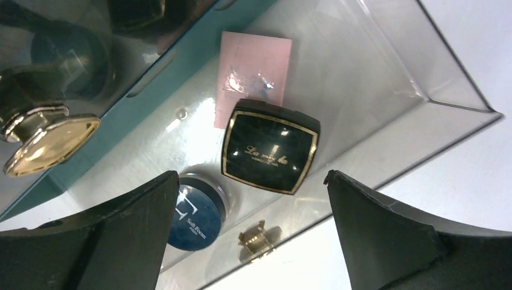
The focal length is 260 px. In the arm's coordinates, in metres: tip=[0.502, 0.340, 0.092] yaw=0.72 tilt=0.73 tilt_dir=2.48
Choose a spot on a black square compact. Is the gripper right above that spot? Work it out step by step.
Black square compact: at (270, 146)
Where the gripper would land: (262, 158)
Gap right in the image ~ 0.006 m
Gap up in the image ~ 0.010 m
Image right, in the arm's axes = (cos(yaw), sin(yaw)) = (cos(0.72), sin(0.72)) = (0.752, 0.659)
Image up, in the arm's axes = (-sin(yaw), cos(yaw)) = (-0.659, 0.752)
Move = gap right * image right + gap up * image up = 0.006 * (0.752, 0.659) + 0.010 * (-0.659, 0.752) = (-0.002, 0.011) m
Target = tip + move = (0.502, 0.340) + (-0.002, 0.011) = (0.500, 0.351) m
Length of the move = sqrt((-0.002)**2 + 0.011**2) = 0.011 m
Lined up (within 0.02 m)? 0.011 < 0.02, so yes
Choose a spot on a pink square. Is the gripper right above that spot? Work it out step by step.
Pink square: at (253, 75)
Where the gripper would land: (262, 158)
Gap right in the image ~ -0.009 m
Gap up in the image ~ 0.060 m
Image right, in the arm's axes = (cos(yaw), sin(yaw)) = (cos(0.72), sin(0.72)) = (0.752, 0.659)
Image up, in the arm's axes = (-sin(yaw), cos(yaw)) = (-0.659, 0.752)
Move = gap right * image right + gap up * image up = -0.009 * (0.752, 0.659) + 0.060 * (-0.659, 0.752) = (-0.046, 0.039) m
Target = tip + move = (0.502, 0.340) + (-0.046, 0.039) = (0.456, 0.379) m
Length of the move = sqrt((-0.046)**2 + 0.039**2) = 0.060 m
Lined up (within 0.02 m)? 0.060 >= 0.02, so no
